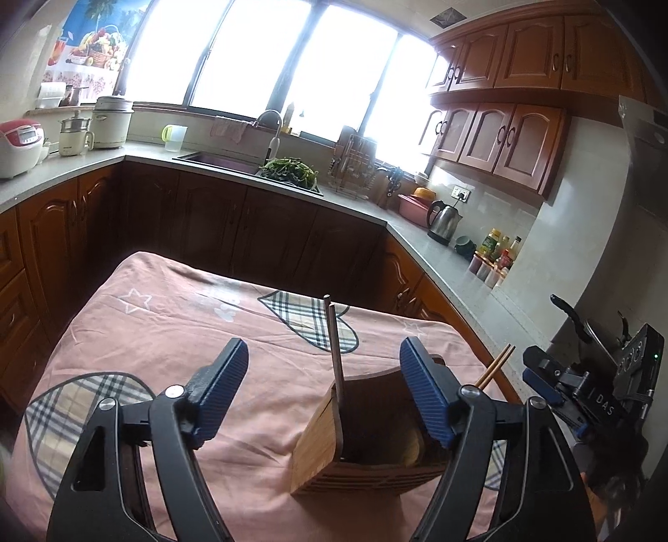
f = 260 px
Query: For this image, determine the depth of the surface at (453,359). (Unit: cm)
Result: 51.4 cm
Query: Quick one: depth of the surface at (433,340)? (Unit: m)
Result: 0.557 m
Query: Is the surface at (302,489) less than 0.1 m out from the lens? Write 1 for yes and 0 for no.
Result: 0
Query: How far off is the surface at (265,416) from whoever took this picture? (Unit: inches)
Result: 10.9 in
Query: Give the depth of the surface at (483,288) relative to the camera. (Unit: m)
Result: 0.919 m
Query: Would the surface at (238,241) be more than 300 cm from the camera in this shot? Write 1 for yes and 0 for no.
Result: 0
